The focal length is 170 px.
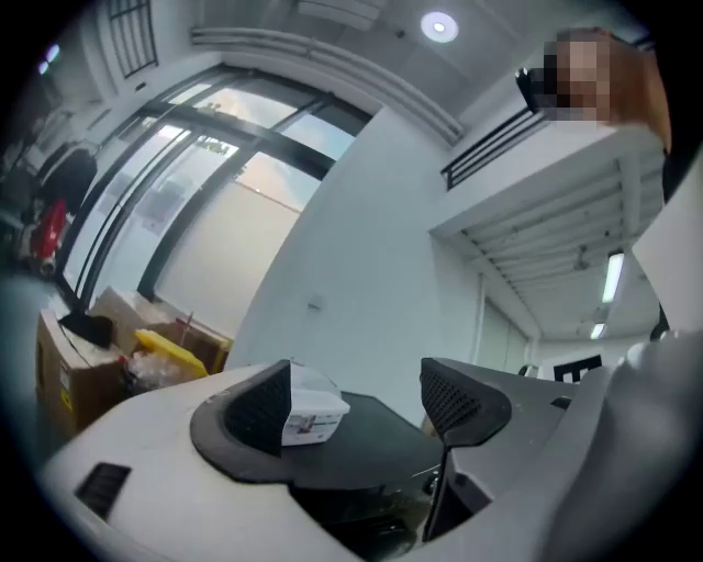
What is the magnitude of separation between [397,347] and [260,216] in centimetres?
165.3

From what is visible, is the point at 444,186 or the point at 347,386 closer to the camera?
the point at 347,386

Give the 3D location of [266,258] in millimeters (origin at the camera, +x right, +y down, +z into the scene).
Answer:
(-759, -154, 1311)

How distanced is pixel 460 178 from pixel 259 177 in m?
2.434

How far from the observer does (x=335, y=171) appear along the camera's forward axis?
1353 millimetres

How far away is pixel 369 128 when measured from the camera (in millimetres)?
1714

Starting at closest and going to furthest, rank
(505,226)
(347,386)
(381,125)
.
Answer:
(347,386) → (505,226) → (381,125)

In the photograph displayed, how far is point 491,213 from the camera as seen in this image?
49.06 inches

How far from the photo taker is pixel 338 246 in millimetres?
1233

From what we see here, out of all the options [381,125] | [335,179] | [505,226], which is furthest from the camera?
[381,125]

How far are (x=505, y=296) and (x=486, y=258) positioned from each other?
902mm

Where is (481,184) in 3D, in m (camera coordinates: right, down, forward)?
(1.176, -0.858, 1.219)

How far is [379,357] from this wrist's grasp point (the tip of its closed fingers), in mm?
1242

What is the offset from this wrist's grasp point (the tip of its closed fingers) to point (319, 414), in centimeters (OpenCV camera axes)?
(-8.0, 21.7, 15.7)

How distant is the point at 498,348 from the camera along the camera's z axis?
2311 mm

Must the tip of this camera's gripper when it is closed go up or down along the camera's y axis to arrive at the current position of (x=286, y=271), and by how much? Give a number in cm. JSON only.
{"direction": "up", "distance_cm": 8.5}

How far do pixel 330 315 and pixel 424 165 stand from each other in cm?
235.2

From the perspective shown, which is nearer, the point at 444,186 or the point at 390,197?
the point at 390,197

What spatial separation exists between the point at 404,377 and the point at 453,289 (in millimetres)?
1077

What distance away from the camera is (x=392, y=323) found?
1.300 metres

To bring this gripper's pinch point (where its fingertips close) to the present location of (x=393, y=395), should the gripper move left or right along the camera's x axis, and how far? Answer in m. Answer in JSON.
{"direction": "right", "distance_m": 0.306}

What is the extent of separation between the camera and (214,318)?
1.053m

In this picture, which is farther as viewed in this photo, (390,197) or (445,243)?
(445,243)

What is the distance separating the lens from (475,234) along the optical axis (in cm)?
179.3

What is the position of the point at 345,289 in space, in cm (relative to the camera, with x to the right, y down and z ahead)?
(-7.4, 9.2, 119.5)

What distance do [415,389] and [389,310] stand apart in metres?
0.788

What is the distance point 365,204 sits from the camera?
1411 mm
